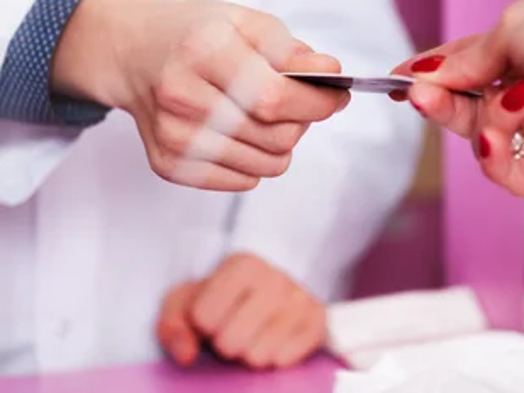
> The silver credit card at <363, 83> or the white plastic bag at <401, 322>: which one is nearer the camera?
silver credit card
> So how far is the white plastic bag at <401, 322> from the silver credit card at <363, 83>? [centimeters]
29.5
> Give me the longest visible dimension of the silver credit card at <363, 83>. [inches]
3.3
